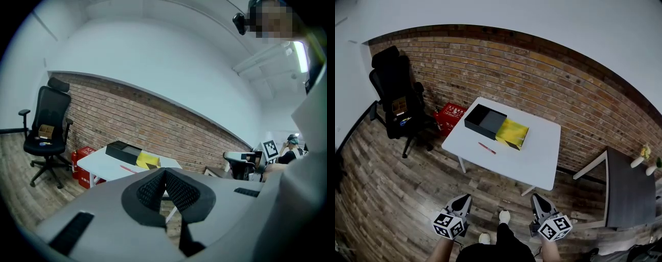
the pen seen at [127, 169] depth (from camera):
0.444 m
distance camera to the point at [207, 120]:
1.067 m
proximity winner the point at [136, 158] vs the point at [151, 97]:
the point at [136, 158]
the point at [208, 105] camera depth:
0.899 m
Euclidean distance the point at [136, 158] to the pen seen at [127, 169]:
0.099 m
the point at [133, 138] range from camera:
0.877 m
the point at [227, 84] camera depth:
0.945 m
